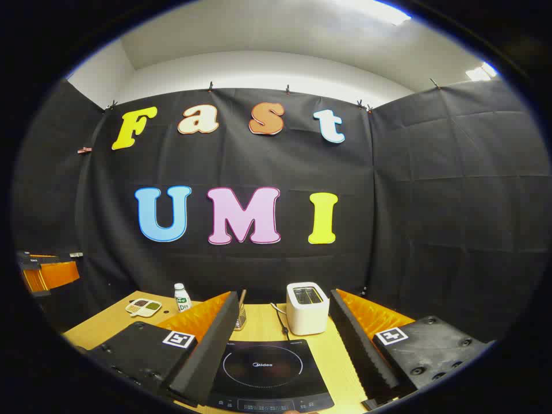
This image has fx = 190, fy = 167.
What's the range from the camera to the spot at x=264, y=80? Approx. 1.150 metres
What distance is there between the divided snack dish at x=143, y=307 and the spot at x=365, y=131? Approx. 1.872 metres
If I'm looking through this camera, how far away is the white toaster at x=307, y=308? Approx. 0.504 metres
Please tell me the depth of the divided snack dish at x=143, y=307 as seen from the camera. Approx. 0.577 metres
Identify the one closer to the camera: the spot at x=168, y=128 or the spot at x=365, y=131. The spot at x=168, y=128
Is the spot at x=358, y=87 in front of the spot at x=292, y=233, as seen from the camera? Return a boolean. False
